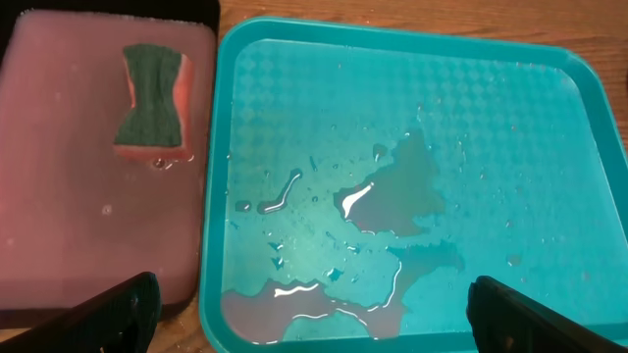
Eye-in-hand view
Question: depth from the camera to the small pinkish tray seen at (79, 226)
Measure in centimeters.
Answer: 23.6

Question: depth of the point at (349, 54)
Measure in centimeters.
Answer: 32.3

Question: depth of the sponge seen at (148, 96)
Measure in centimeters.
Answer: 24.8

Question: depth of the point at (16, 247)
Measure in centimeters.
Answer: 22.6

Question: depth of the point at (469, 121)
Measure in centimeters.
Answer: 32.2

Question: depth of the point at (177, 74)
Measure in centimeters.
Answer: 25.9

